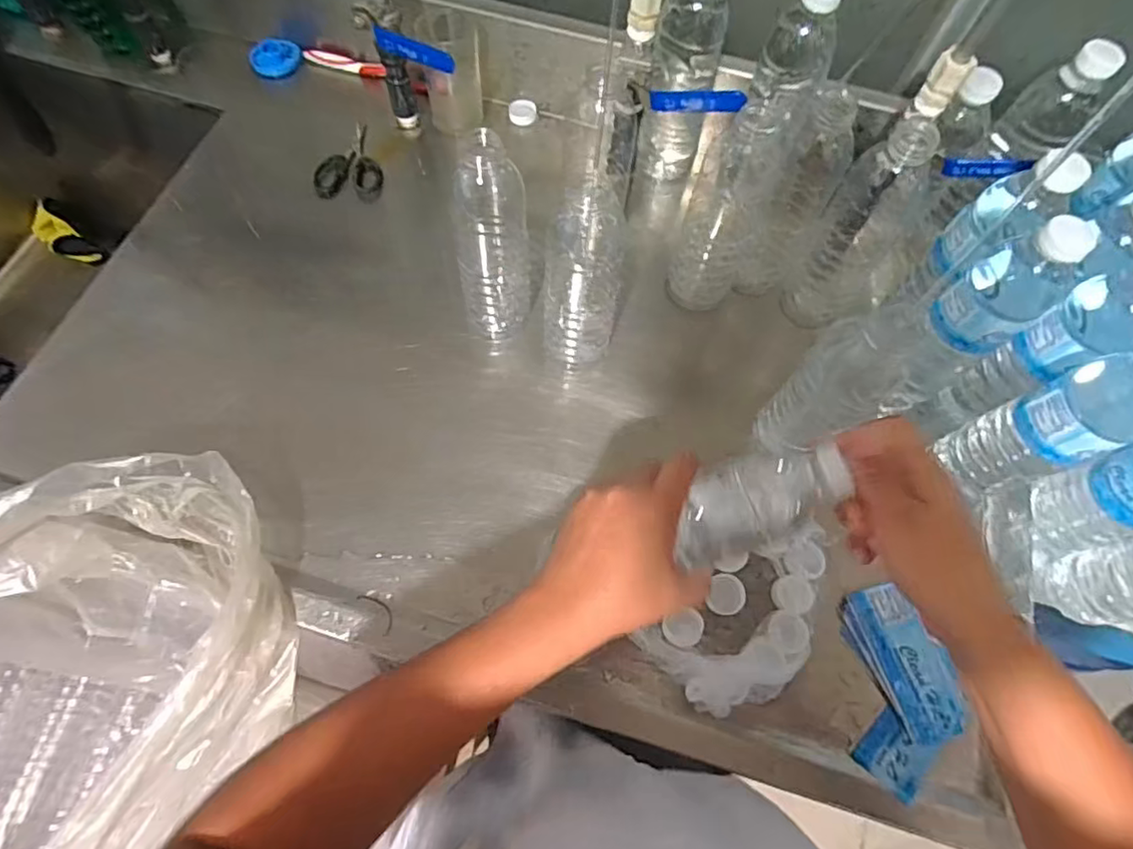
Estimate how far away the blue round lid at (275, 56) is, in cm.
72.0
